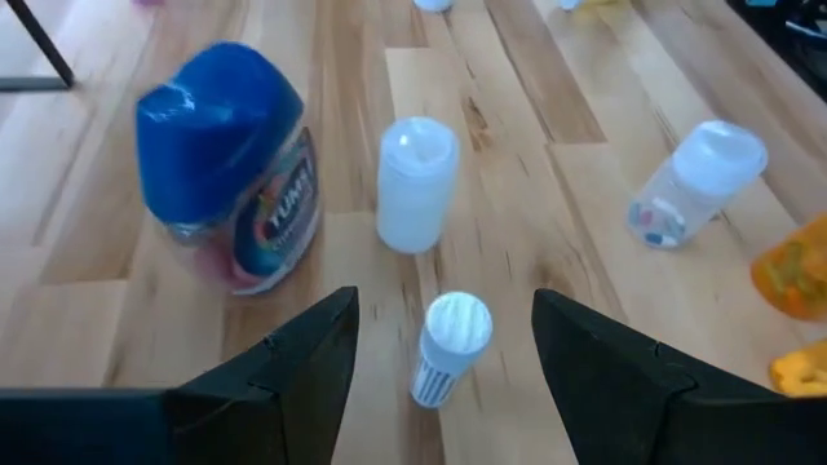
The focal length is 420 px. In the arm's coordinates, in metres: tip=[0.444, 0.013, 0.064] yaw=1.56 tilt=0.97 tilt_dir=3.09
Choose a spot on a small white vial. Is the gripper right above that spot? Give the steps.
Small white vial: pixel (445, 348)
Spot straight below the gripper: (452, 316)
Error right in the picture ≈ -0.002 m
Error up in the picture ≈ -0.009 m
Picture right, in the arm's axes = (cos(yaw), sin(yaw)) = (cos(1.56), sin(1.56)) = (0.011, 1.000)
Picture up, in the arm's axes = (-sin(yaw), cos(yaw)) = (-1.000, 0.011)
Move = error right × picture right + error up × picture up = -0.002 × (0.011, 1.000) + (-0.009) × (-1.000, 0.011) = (0.009, -0.002) m
Target = tip + move = (0.444, 0.013) + (0.009, -0.002) = (0.453, 0.011) m
Length of the move = √(0.009² + (-0.002)²) = 0.009 m
Lined up (within 0.02 m)? 0.009 < 0.02, so yes
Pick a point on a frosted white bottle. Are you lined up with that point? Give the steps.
Frosted white bottle: pixel (414, 184)
Spot straight below the gripper: (452, 316)
Error right in the picture ≈ -0.010 m
Error up in the picture ≈ 0.065 m
Picture right, in the arm's axes = (cos(yaw), sin(yaw)) = (cos(1.56), sin(1.56)) = (0.011, 1.000)
Picture up, in the arm's axes = (-sin(yaw), cos(yaw)) = (-1.000, 0.011)
Move = error right × picture right + error up × picture up = -0.010 × (0.011, 1.000) + 0.065 × (-1.000, 0.011) = (-0.065, -0.009) m
Target = tip + move = (0.444, 0.013) + (-0.065, -0.009) = (0.379, 0.004) m
Length of the move = √((-0.065)² + (-0.009)²) = 0.066 m
Lined up (within 0.02 m)? 0.066 ≥ 0.02, so no
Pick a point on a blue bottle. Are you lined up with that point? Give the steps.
Blue bottle: pixel (231, 164)
Spot straight below the gripper: (452, 316)
Error right in the picture ≈ -0.067 m
Error up in the picture ≈ 0.044 m
Picture right, in the arm's axes = (cos(yaw), sin(yaw)) = (cos(1.56), sin(1.56)) = (0.011, 1.000)
Picture up, in the arm's axes = (-sin(yaw), cos(yaw)) = (-1.000, 0.011)
Move = error right × picture right + error up × picture up = -0.067 × (0.011, 1.000) + 0.044 × (-1.000, 0.011) = (-0.045, -0.067) m
Target = tip + move = (0.444, 0.013) + (-0.045, -0.067) = (0.399, -0.054) m
Length of the move = √((-0.045)² + (-0.067)²) = 0.081 m
Lined up (within 0.02 m)? 0.081 ≥ 0.02, so no
